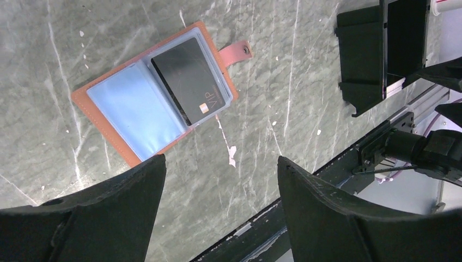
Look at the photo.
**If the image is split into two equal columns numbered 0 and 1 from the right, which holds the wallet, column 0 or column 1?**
Column 1.

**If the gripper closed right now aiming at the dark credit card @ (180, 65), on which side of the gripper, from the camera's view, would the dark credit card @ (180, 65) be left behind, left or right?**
Left.

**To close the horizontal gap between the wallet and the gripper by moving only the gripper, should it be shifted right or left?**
Left.

